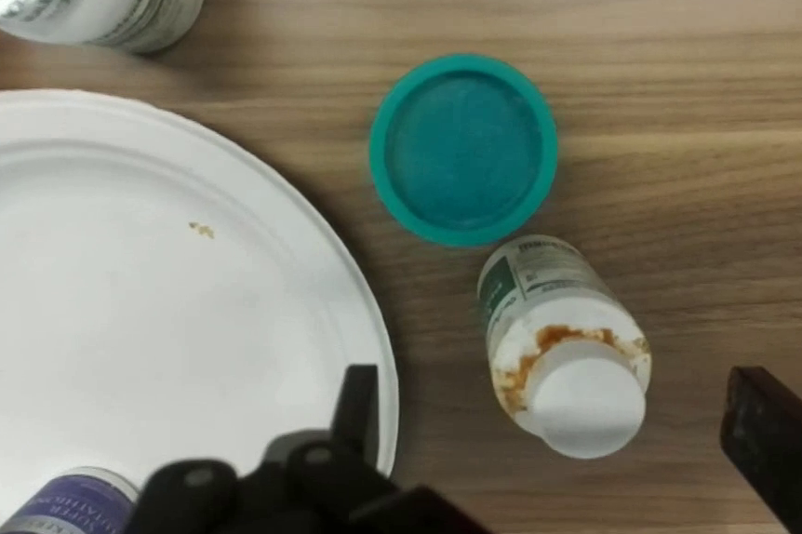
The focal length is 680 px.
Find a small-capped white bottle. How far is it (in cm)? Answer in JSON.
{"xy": [566, 341], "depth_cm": 16.8}
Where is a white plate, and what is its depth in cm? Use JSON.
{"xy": [102, 309], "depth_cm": 25.5}
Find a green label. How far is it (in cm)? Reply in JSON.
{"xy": [500, 283], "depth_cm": 21.2}
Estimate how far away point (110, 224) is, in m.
0.24
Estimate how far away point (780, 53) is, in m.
0.22
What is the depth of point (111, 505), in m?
0.26
